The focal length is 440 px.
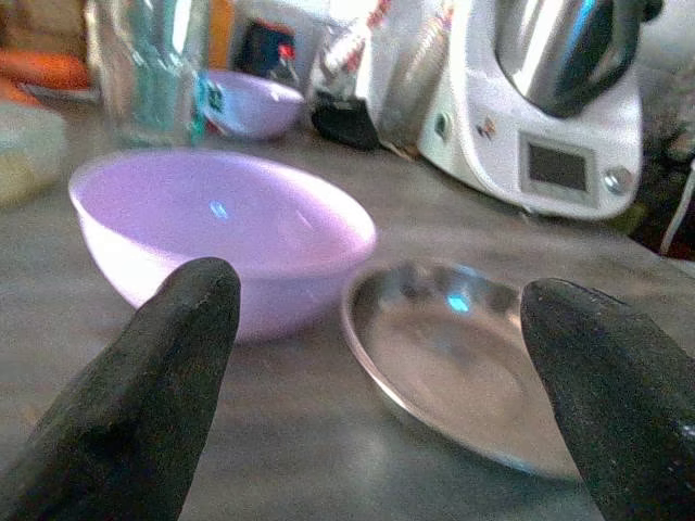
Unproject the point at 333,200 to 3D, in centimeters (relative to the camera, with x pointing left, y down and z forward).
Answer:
(1.1, -3.6, 26.5)

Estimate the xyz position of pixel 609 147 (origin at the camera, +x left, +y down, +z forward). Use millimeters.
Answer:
(-349, -153, 596)

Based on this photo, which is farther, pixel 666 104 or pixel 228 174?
pixel 666 104

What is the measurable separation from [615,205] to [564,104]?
0.148 meters

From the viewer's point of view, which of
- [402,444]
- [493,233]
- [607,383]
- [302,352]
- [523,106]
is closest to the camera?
[607,383]

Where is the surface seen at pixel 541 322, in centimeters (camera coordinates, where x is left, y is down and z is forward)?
(-4.1, 1.4, 9.5)

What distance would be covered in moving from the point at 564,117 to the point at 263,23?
431 millimetres

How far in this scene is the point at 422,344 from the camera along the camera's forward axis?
248 millimetres

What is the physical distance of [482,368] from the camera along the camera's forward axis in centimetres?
24.8

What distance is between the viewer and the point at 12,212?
27.7 centimetres

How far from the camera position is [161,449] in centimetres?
6.4

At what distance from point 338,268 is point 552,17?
53.5 cm

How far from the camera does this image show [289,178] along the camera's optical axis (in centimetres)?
27.8

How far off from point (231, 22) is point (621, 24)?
0.478m

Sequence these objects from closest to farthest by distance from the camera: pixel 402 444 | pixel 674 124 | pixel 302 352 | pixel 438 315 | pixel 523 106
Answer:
pixel 402 444 → pixel 302 352 → pixel 438 315 → pixel 523 106 → pixel 674 124

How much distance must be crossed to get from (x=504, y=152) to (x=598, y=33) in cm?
17.6

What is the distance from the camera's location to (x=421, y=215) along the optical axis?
468 mm

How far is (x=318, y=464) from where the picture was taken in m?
0.176

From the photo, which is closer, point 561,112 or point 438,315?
point 438,315

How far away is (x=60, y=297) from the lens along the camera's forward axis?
221mm

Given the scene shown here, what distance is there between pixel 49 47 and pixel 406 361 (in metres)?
0.582

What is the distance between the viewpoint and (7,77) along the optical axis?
1.611 ft

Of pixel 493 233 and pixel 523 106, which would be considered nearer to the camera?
pixel 493 233
